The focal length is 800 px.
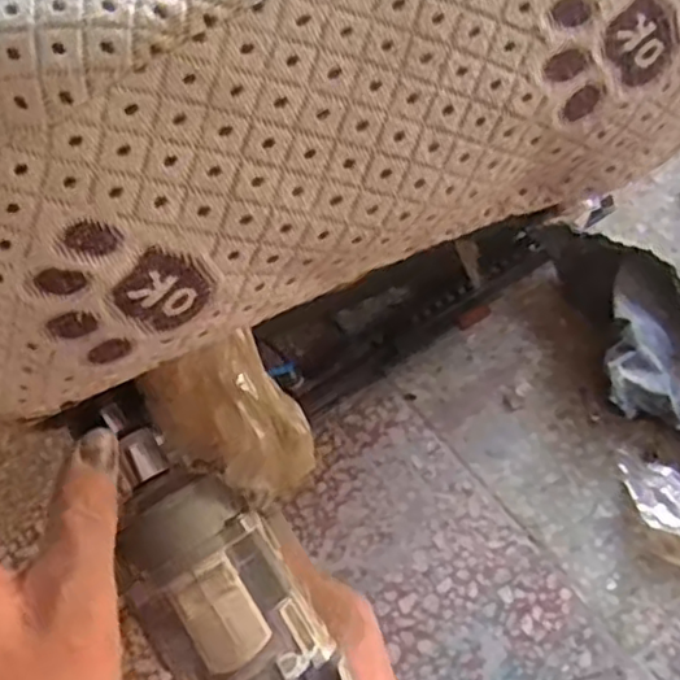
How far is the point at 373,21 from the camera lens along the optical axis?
232mm

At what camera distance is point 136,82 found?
0.22m

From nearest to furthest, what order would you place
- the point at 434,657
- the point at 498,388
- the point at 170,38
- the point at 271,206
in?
the point at 170,38, the point at 271,206, the point at 434,657, the point at 498,388

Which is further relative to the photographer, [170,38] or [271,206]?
[271,206]

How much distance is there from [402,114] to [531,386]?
49.6cm

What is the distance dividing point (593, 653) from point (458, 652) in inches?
4.11

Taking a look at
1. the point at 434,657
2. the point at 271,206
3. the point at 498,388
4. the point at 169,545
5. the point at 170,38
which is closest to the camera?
the point at 170,38

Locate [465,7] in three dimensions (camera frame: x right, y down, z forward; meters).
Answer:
(0.038, -0.101, 0.238)

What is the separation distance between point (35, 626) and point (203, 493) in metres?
0.08

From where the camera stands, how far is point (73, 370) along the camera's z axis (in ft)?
0.85

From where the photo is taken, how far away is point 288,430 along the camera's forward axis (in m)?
0.33

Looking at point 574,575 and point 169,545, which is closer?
point 169,545

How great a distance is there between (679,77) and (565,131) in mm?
47

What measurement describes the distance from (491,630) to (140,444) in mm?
394

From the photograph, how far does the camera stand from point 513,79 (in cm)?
25.0

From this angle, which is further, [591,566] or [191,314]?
[591,566]

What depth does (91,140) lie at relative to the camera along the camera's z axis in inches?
8.69

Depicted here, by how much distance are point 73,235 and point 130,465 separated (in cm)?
14.6

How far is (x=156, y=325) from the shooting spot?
25.1 cm

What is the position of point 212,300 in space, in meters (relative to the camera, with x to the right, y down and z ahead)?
(-0.041, -0.013, 0.254)

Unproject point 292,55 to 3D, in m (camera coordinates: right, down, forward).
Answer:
(-0.014, -0.082, 0.227)

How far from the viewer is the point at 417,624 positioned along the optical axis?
0.63 metres

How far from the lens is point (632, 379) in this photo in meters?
0.66
